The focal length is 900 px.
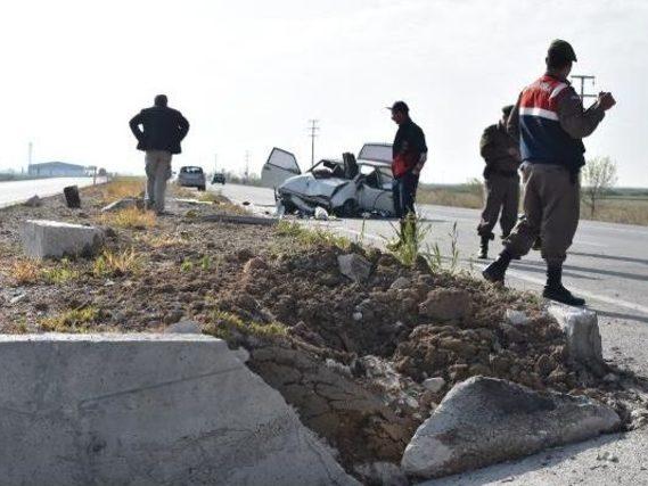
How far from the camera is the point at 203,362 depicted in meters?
3.66

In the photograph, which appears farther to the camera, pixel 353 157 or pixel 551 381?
pixel 353 157

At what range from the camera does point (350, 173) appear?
19451mm

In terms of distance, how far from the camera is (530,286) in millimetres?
7592

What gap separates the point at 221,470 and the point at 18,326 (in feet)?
4.28

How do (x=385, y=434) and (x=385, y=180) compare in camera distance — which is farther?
(x=385, y=180)

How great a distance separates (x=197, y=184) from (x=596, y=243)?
46482 mm

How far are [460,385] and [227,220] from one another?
278 inches

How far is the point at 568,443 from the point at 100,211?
12.2 meters

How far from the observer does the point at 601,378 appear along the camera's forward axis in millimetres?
4375

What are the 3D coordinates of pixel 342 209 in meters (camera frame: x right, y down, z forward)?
(0.39, -0.70, 19.20)

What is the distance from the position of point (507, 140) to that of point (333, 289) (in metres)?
5.12

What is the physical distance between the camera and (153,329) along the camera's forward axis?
4194 mm

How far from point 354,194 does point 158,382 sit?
623 inches

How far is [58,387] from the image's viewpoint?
353 cm

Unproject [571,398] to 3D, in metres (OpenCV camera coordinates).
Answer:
(1.08, 0.68, 3.93)

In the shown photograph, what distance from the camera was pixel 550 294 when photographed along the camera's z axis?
6.07m

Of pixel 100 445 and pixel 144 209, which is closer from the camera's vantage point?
pixel 100 445

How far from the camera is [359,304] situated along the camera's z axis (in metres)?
4.98

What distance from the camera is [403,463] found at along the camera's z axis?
379 centimetres

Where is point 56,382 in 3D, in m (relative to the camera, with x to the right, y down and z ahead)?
(-1.05, 0.55, 3.54)

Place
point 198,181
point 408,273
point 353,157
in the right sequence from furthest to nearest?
point 198,181 > point 353,157 > point 408,273

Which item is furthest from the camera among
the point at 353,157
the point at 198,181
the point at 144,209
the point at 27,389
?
the point at 198,181
